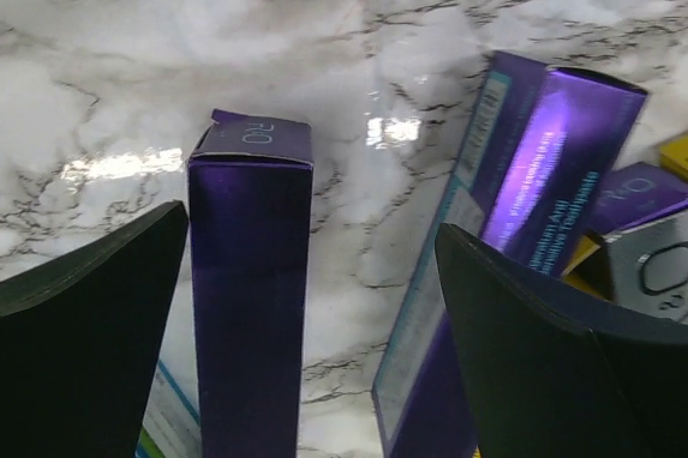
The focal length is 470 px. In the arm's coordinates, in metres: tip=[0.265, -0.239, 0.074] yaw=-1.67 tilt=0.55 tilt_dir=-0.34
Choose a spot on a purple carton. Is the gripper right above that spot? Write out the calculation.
Purple carton: pixel (250, 167)
Going straight down, the gripper lands at: (306, 230)
Error right in the image ≈ -0.016 m
Error up in the image ≈ 0.022 m
Image right, in the arm's axes = (cos(yaw), sin(yaw)) = (cos(-1.67), sin(-1.67)) = (-0.099, -0.995)
Image up, in the arm's axes = (-sin(yaw), cos(yaw)) = (0.995, -0.099)
Move = error right × image right + error up × image up = -0.016 × (-0.099, -0.995) + 0.022 × (0.995, -0.099) = (0.023, 0.014) m
New position = tip + move = (0.265, -0.239) + (0.023, 0.014) = (0.288, -0.225) m
Distance to move = √(0.023² + 0.014²) = 0.027 m
Lined up (within 0.02 m)? 0.027 ≥ 0.02, so no
